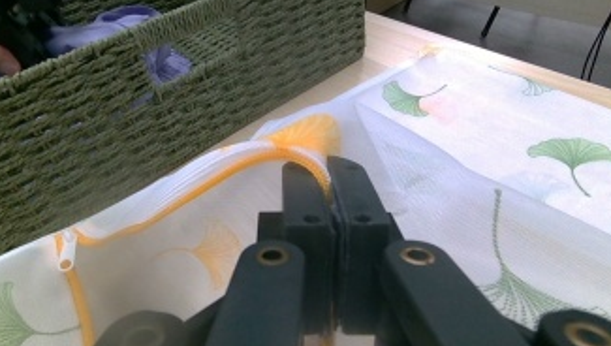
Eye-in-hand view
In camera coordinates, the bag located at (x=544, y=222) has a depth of 270 millimetres.
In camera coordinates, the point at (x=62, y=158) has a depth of 270 millimetres.
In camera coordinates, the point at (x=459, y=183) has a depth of 300 millimetres.
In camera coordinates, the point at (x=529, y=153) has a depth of 315 millimetres.
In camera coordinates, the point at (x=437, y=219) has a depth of 279 millimetres.
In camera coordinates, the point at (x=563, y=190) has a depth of 286 millimetres.
